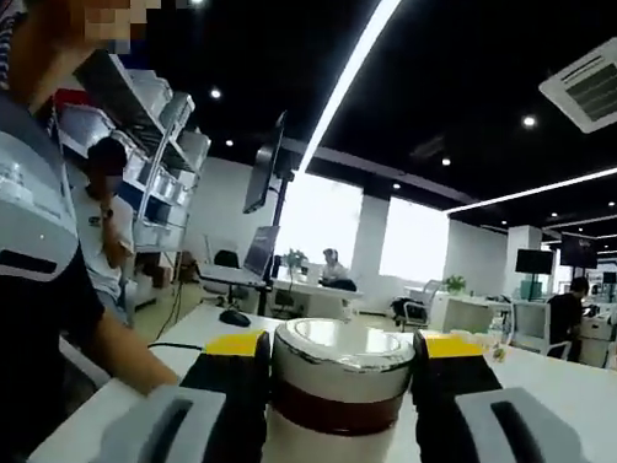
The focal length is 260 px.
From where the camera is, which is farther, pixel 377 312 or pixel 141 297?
pixel 377 312

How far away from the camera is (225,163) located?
476.4 centimetres

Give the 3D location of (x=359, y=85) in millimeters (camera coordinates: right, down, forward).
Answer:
(544, -1655, 2558)

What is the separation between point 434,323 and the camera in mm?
3227

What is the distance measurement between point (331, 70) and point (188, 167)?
209.0 centimetres

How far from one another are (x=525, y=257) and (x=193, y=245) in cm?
540.2

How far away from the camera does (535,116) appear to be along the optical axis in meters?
1.834

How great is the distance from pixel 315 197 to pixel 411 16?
11.919ft

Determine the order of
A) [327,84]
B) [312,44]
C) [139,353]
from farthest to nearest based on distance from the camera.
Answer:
[327,84]
[312,44]
[139,353]

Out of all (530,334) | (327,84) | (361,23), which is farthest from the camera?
(327,84)

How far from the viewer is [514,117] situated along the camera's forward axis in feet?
6.690

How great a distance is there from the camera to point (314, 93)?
285.9 centimetres

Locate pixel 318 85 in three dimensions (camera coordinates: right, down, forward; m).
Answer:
(0.086, -1.701, 2.682)

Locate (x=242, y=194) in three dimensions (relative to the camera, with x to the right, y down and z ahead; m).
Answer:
(-1.233, -0.674, 4.701)

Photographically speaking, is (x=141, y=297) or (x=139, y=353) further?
(x=141, y=297)

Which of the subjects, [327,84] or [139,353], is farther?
[327,84]

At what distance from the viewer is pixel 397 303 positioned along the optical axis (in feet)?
9.194

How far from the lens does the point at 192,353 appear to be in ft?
1.535

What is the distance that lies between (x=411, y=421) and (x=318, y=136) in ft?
10.878

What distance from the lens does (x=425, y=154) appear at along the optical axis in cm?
355.0

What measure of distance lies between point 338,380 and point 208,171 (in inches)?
203.14

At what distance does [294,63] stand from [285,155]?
186.9cm

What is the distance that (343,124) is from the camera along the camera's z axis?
342.7 centimetres
